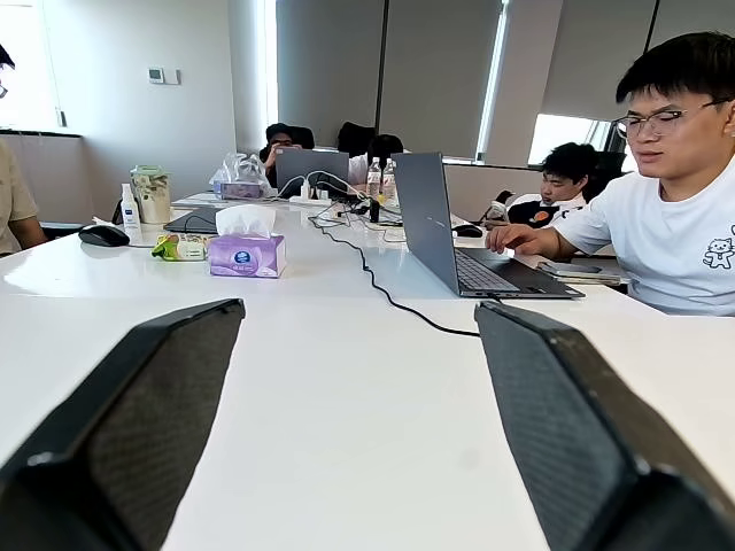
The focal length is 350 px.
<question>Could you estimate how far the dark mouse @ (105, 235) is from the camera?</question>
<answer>About 29.3 inches</answer>
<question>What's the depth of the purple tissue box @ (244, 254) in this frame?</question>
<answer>About 24.2 inches</answer>
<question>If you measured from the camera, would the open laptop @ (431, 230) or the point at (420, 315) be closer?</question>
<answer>The point at (420, 315)</answer>
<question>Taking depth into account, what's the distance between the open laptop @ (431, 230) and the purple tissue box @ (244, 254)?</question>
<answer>About 14.1 inches</answer>
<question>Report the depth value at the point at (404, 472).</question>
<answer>About 10.7 inches</answer>
